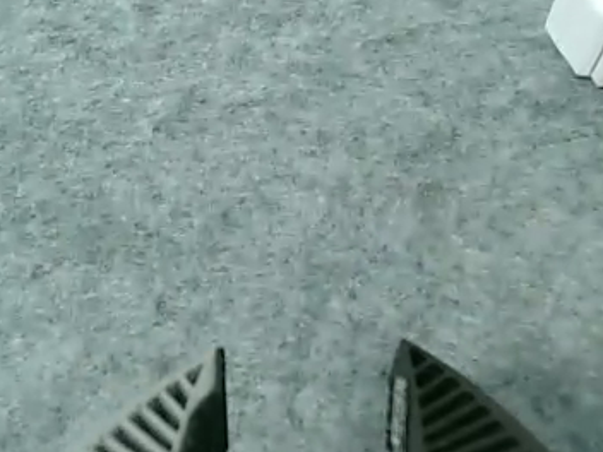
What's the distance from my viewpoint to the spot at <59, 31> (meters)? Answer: 0.252 m.
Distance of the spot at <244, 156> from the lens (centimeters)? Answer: 22.2 cm.
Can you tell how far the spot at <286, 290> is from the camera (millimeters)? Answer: 204 mm.
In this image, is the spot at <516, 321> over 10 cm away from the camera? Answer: Yes.
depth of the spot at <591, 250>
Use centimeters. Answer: 19.5 cm.
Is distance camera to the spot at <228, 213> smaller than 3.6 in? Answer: No.
